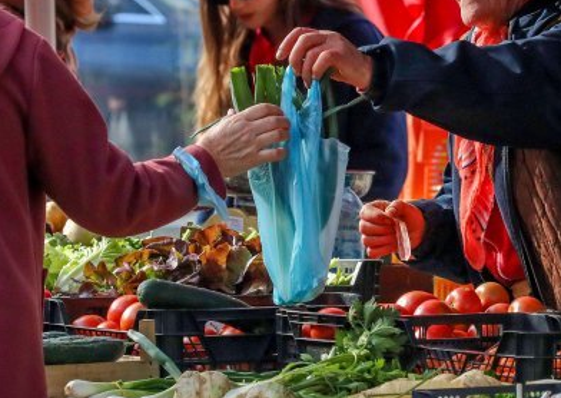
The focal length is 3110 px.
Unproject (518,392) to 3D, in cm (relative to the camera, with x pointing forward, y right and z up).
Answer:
(582, 44, -36)

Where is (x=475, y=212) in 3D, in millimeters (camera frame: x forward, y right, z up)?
(8332, 522, -36)

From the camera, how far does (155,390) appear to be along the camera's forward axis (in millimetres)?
6943

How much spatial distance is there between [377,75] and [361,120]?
13.2ft

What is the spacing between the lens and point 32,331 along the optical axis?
5.44 m

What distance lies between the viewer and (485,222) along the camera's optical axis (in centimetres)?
831

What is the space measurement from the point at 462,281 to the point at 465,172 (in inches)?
16.6

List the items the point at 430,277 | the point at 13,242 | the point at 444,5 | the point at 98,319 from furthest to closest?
the point at 444,5, the point at 430,277, the point at 98,319, the point at 13,242

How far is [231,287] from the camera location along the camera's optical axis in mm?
8453

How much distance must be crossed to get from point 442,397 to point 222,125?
797 mm

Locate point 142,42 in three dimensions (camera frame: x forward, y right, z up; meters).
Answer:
(15.47, -0.69, 0.78)

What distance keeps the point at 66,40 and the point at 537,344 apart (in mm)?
6199

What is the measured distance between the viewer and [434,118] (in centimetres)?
724

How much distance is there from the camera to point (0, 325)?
5.33 meters

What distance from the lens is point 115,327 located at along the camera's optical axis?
7971 mm

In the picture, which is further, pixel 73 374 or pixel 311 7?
pixel 311 7

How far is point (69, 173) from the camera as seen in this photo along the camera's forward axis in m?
5.47

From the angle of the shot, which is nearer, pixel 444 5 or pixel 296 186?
pixel 296 186

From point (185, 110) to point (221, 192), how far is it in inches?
376

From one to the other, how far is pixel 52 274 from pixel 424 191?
2425 millimetres

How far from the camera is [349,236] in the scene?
30.0ft

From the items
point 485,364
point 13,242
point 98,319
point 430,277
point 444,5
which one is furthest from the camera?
point 444,5
